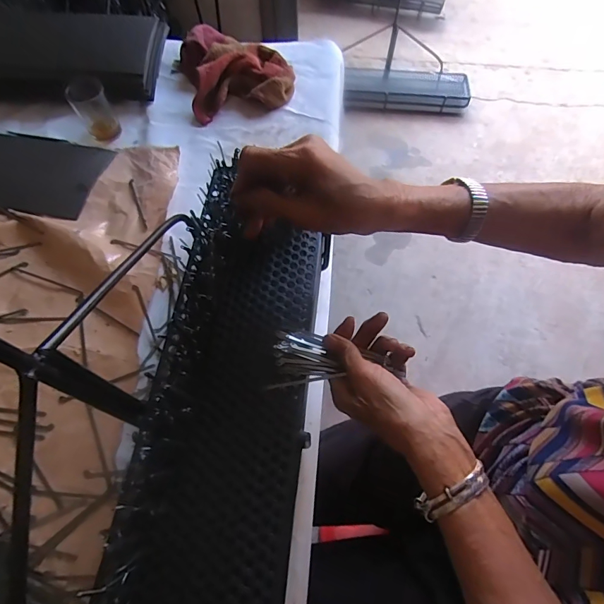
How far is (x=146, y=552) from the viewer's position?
1.014ft

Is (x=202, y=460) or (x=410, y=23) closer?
(x=202, y=460)

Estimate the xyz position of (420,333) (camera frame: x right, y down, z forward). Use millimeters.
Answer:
(352, 93, 1171)

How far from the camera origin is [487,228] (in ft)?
1.237

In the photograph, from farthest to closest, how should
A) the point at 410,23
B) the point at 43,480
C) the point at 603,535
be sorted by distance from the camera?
the point at 410,23 → the point at 43,480 → the point at 603,535

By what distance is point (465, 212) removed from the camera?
0.357 metres

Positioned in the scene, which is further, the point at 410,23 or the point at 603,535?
the point at 410,23

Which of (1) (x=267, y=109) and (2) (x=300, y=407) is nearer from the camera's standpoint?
(2) (x=300, y=407)

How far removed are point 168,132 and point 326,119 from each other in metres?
0.262

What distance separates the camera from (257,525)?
318 mm

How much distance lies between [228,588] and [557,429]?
0.993 feet

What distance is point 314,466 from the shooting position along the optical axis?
0.421 metres

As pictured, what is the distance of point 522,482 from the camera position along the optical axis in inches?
13.84

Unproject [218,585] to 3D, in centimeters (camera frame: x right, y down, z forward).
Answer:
(-6.4, 21.6, 30.2)

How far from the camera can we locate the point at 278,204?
1.074ft

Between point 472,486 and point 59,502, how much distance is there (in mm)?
394

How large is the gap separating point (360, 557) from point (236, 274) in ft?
1.202

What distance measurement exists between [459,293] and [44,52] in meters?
1.133

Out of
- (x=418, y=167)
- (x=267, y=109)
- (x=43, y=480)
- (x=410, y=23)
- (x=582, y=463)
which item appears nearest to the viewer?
(x=582, y=463)

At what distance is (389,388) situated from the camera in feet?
1.020

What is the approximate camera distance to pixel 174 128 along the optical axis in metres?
0.647

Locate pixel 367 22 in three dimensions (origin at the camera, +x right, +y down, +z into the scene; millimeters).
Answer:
(377, -1600, 2259)

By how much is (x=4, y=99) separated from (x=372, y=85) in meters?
1.321
